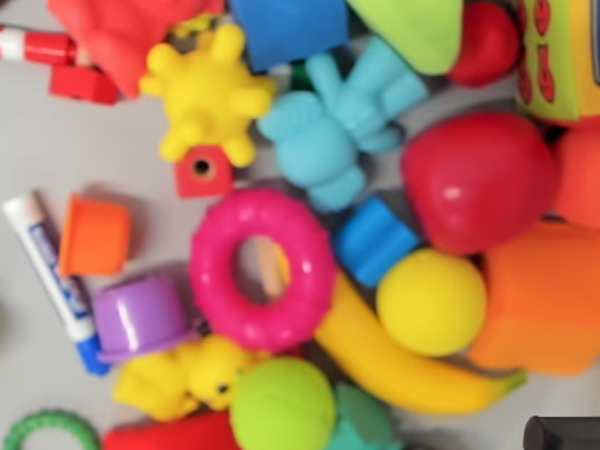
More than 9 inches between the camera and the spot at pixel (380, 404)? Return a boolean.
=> true
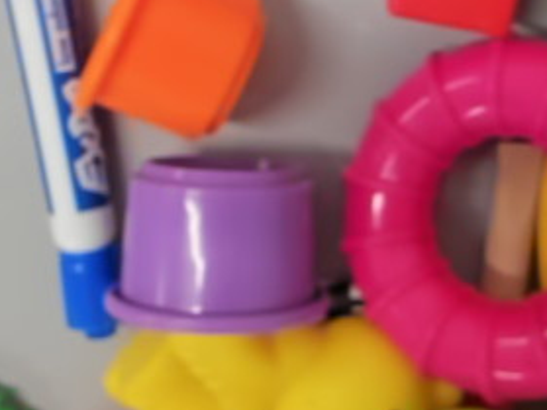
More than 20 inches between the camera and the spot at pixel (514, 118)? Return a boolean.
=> false
